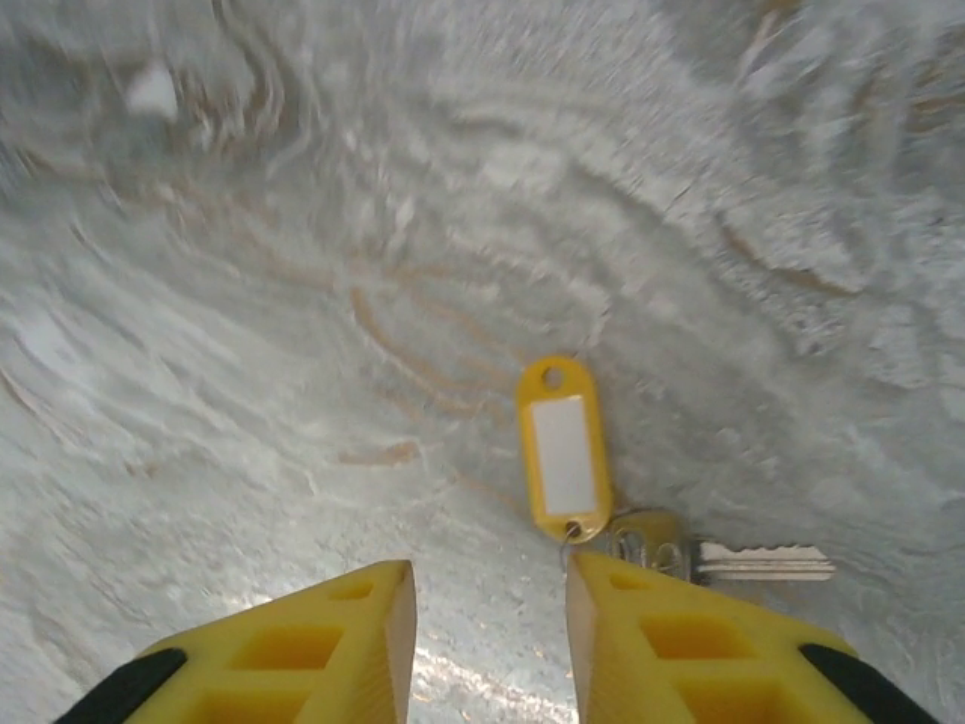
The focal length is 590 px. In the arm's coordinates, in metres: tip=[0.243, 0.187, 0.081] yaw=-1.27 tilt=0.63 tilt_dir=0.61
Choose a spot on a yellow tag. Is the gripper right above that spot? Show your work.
Yellow tag: at (564, 450)
Going straight down, the gripper lands at: (544, 534)
Error right in the image ≈ 0.006 m
Error up in the image ≈ 0.022 m
Image right, in the arm's axes = (cos(yaw), sin(yaw)) = (cos(-1.27), sin(-1.27)) = (0.296, -0.955)
Image up, in the arm's axes = (-sin(yaw), cos(yaw)) = (0.955, 0.296)
Move = error right * image right + error up * image up = 0.006 * (0.296, -0.955) + 0.022 * (0.955, 0.296) = (0.023, 0.001) m
Target = tip + move = (0.243, 0.187) + (0.023, 0.001) = (0.266, 0.188) m
Length of the move = sqrt(0.023^2 + 0.001^2) = 0.023 m
Lined up (within 0.02 m)? 0.023 >= 0.02, so no
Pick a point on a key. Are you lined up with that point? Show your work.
Key: at (754, 563)
Going straight down, the gripper lands at: (544, 534)
Error right in the image ≈ 0.051 m
Error up in the image ≈ -0.007 m
Image right, in the arm's axes = (cos(yaw), sin(yaw)) = (cos(-1.27), sin(-1.27)) = (0.296, -0.955)
Image up, in the arm's axes = (-sin(yaw), cos(yaw)) = (0.955, 0.296)
Move = error right * image right + error up * image up = 0.051 * (0.296, -0.955) + (-0.007) * (0.955, 0.296) = (0.008, -0.051) m
Target = tip + move = (0.243, 0.187) + (0.008, -0.051) = (0.251, 0.136) m
Length of the move = sqrt(0.008^2 + (-0.051)^2) = 0.052 m
Lined up (within 0.02 m)? 0.052 >= 0.02, so no
